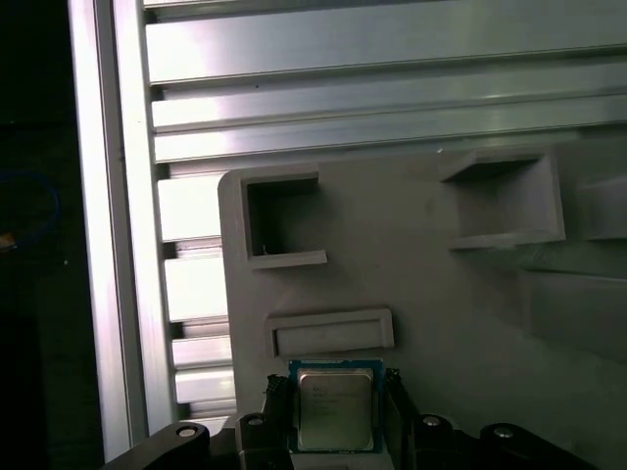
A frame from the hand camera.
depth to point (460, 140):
19.8 cm
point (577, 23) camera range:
19.9 cm
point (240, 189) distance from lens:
14.7 cm
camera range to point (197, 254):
19.5 cm
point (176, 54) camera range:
19.5 cm
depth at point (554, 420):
18.7 cm
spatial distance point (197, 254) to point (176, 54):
10.2 cm
